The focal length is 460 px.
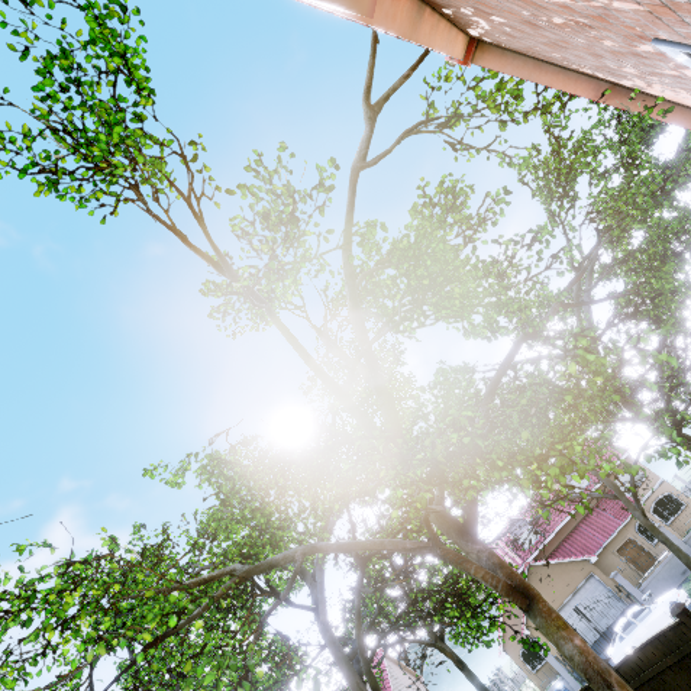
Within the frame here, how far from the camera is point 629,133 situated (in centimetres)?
1726

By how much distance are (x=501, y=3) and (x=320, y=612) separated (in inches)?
631

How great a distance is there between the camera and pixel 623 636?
20.5 metres

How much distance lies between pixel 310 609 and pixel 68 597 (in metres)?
10.1

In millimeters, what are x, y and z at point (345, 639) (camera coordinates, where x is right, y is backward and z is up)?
(-1, -15619, -10244)

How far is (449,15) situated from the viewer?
15.6ft

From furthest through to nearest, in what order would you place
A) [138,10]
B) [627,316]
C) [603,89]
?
[627,316]
[603,89]
[138,10]

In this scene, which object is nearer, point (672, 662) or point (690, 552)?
point (672, 662)

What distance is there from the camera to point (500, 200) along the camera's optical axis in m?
8.54

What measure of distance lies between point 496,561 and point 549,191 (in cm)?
1108

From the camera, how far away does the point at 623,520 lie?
3323 centimetres

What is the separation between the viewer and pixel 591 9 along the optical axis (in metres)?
2.38

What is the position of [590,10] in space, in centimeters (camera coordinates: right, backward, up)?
(124, -243, 168)

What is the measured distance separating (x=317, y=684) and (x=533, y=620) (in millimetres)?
5051

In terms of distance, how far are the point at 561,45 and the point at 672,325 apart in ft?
54.0

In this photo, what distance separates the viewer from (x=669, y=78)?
15.0 feet

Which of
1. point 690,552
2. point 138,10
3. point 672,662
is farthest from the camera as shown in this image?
point 690,552

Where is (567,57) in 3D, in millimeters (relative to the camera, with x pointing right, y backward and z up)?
(2567, -5542, 3321)

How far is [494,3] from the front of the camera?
3121 mm

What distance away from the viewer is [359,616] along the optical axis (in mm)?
12785

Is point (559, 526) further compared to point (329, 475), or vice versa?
point (559, 526)

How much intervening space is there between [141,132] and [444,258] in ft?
18.4
